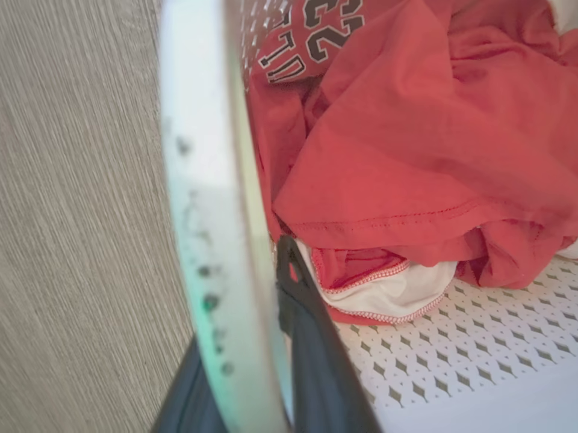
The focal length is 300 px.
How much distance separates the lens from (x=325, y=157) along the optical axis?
12.7 cm

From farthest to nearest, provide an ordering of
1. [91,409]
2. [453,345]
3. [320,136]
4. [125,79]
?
[91,409]
[125,79]
[453,345]
[320,136]

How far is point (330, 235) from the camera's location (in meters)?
0.144

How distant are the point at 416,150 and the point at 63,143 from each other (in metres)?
0.205

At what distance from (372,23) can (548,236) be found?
0.491 feet

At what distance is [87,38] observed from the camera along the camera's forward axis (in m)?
0.166

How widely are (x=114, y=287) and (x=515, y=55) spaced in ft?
0.919

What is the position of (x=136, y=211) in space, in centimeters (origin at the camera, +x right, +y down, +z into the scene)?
(-10.6, -0.3, 19.9)

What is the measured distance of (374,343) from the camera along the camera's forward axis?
0.158m

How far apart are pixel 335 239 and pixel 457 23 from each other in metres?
0.129

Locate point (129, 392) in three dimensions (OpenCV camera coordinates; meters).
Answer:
(-0.130, 0.144, 0.234)

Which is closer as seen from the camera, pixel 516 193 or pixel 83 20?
pixel 516 193

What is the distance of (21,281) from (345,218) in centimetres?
22.6

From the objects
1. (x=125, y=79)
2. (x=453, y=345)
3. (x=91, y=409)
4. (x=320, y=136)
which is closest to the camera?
(x=320, y=136)

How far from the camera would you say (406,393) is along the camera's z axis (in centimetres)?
13.4

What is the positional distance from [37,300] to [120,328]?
0.062 metres

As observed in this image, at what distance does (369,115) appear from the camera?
0.115 m

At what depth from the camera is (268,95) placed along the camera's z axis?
5.52 inches

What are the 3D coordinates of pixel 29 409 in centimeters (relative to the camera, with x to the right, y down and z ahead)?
(-21.1, 15.9, 22.3)

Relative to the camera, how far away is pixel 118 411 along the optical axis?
237 mm

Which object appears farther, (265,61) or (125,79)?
(125,79)

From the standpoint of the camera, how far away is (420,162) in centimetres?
13.0
